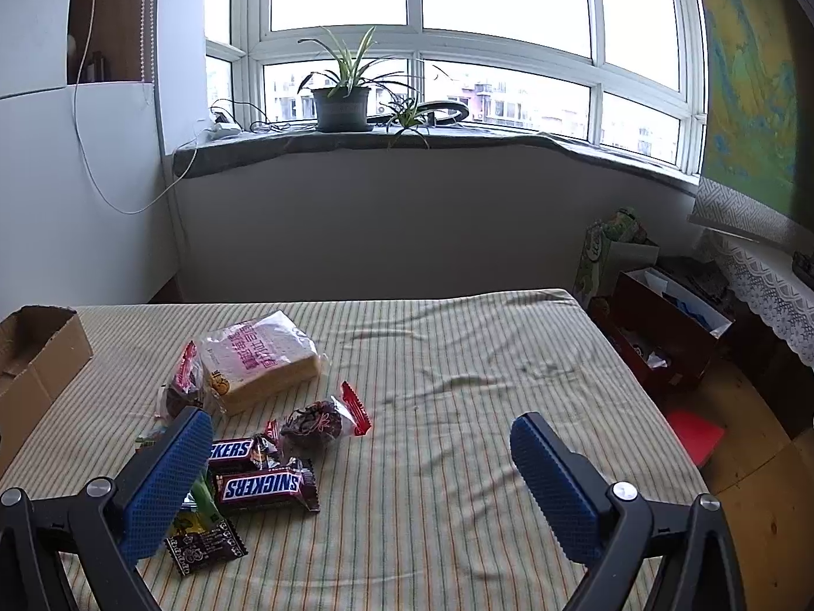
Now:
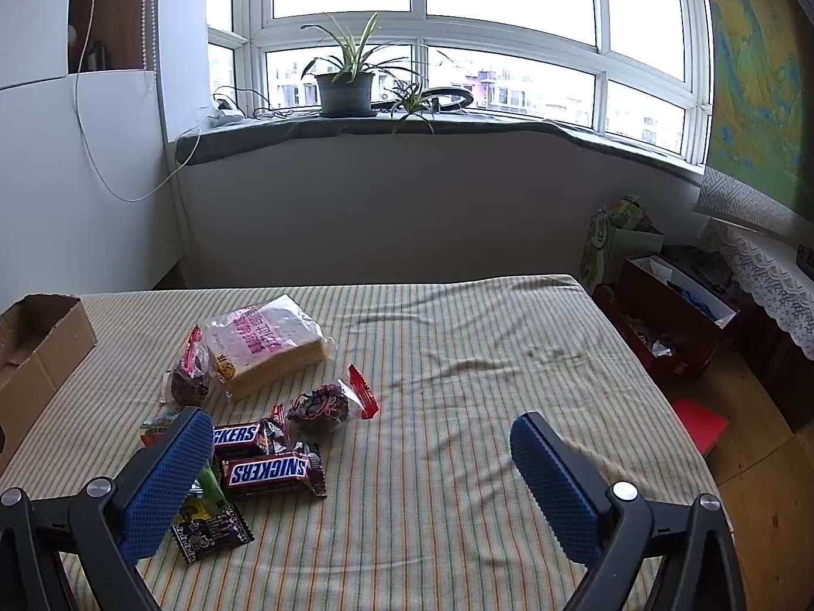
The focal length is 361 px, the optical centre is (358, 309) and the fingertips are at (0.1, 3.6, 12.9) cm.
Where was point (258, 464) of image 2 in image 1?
[252, 479]
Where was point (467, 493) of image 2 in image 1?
[459, 508]
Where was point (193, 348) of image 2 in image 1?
[187, 363]
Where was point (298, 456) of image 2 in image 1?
[291, 472]
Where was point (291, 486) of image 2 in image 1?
[284, 501]
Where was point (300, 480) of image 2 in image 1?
[293, 496]
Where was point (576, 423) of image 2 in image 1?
[570, 437]
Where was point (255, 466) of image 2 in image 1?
[249, 481]
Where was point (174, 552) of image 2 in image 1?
[168, 565]
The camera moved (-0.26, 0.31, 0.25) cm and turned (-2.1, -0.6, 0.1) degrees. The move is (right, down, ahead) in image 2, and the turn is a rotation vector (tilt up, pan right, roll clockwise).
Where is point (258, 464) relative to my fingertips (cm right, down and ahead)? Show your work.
Match in image 1: (252, 479)
Lens distortion: too large to triangulate
Estimated depth ≈ 22.5 cm
Right of the camera ≈ -6.9 cm
Down from the camera ≈ 10.6 cm
Offset = (right, down, depth) - fingertips = (-6.9, 10.6, 22.5) - (0.1, 3.6, 12.9) = (-7.0, 7.0, 9.6) cm
Would closing now pinch that exact spot? no
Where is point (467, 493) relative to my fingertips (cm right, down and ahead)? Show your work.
Match in image 1: (459, 508)
Lens distortion: too large to triangulate
Estimated depth ≈ 21.9 cm
Right of the camera ≈ 7.6 cm
Down from the camera ≈ 12.7 cm
Offset = (right, down, depth) - fingertips = (7.6, 12.7, 21.9) - (0.1, 3.6, 12.9) = (7.5, 9.1, 9.0) cm
Would closing now pinch that exact spot? no
